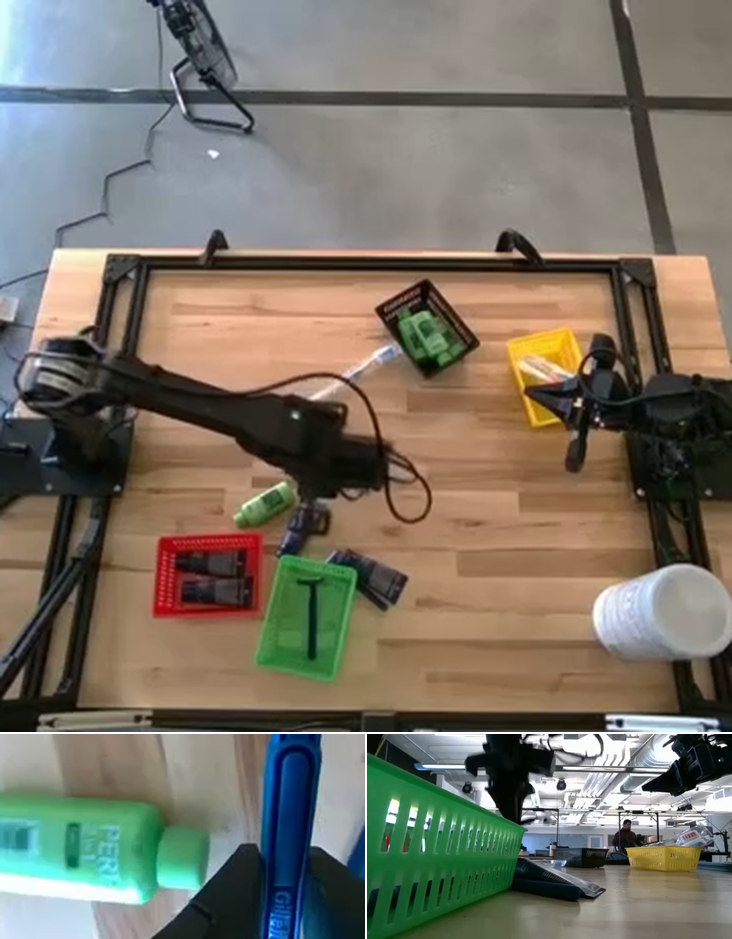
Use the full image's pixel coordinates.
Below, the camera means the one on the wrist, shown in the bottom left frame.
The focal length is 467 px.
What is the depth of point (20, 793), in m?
0.193
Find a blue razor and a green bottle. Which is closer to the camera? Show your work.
Blue razor: at (286, 748), depth: about 8.5 cm
Green bottle: at (55, 844), depth: about 16.7 cm
Comparison: 8.5 < 16.7
Answer: blue razor
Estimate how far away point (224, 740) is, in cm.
17.7
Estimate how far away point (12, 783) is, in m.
0.193
